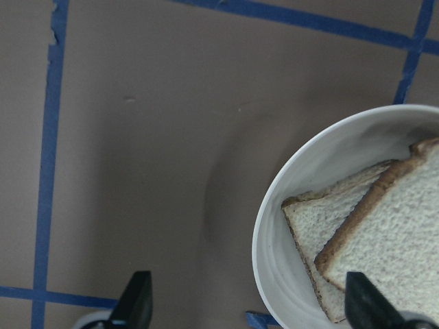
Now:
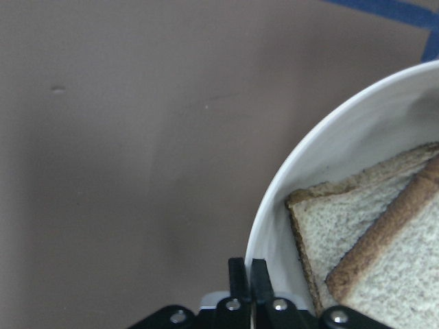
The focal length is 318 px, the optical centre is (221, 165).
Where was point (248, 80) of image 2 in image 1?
[270, 90]
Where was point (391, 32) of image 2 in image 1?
[377, 52]
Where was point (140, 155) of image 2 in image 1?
[189, 147]
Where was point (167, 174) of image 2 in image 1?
[208, 161]
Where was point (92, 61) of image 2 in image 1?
[156, 77]
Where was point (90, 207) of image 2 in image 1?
[150, 187]
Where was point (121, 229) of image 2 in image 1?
[173, 204]
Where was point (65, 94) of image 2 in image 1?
[135, 102]
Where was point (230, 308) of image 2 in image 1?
on the gripper
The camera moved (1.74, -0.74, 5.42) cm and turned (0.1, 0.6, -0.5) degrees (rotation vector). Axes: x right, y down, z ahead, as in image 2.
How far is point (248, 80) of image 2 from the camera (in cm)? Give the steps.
Match in image 1: (270, 90)
Lens distortion: small
Corrected for the turn = (270, 90) rotated by (-0.1, -0.6, 0.5) degrees = (267, 91)
Shift in x = 267 - 248 = 19 px
Pixels from centre = 267 - 221 = 46 px
Depth = (focal length * move right - pixels from centre * move ahead) / shift = (318 * 1.74 - 46 * 5.42) / 19 = (553.32 - 249.32) / 19 = 304 / 19 = 16.0 cm
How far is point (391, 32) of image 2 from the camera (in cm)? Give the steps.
Match in image 1: (377, 52)
Lens distortion: small
Corrected for the turn = (377, 52) rotated by (-0.1, -0.6, 0.5) degrees = (374, 55)
Shift in y = 55 - 32 = 23 px
Pixels from centre = 55 - 165 = -110 px
Depth = (focal length * move down - pixels from centre * move ahead) / shift = (318 * (-0.74) - (-110) * 5.42) / 23 = (-235.32 - (-596.2)) / 23 = 360.88 / 23 = 15.7 cm
